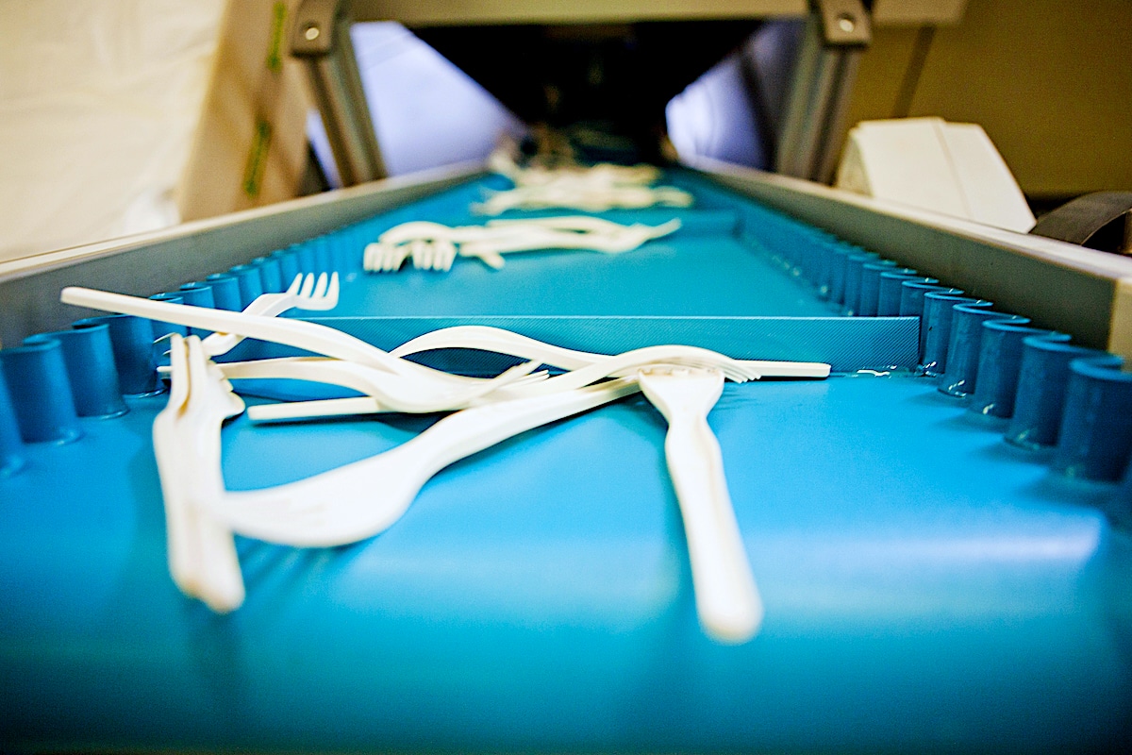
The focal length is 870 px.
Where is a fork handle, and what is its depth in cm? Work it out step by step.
Pixel: (712, 532)
Edges: (683, 412), (737, 641)
Size in pixels = √((737 − 683)² + (641 − 412)²) = 235 px
Real size ≈ 5.9 cm
Distance = focal length × real size / size in pixels = 870 × 5.9 / 235 = 21.8 cm
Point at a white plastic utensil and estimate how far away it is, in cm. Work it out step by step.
Pixel: (266, 330)
Edges: (62, 290), (497, 378)
Size in pixels = √((497 − 62)² + (378 − 290)²) = 444 px
Real size ≈ 16.2 cm
Distance = focal length × real size / size in pixels = 870 × 16.2 / 444 = 31.7 cm
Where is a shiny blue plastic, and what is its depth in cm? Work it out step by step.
Pixel: (1042, 390)
Edges: (1025, 447), (1058, 334)
Size in pixels = √((1058 − 1025)² + (447 − 334)²) = 118 px
Real size ≈ 3.9 cm
Distance = focal length × real size / size in pixels = 870 × 3.9 / 118 = 28.8 cm
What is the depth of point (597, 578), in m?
0.23
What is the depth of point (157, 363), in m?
0.35
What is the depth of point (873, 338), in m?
0.38
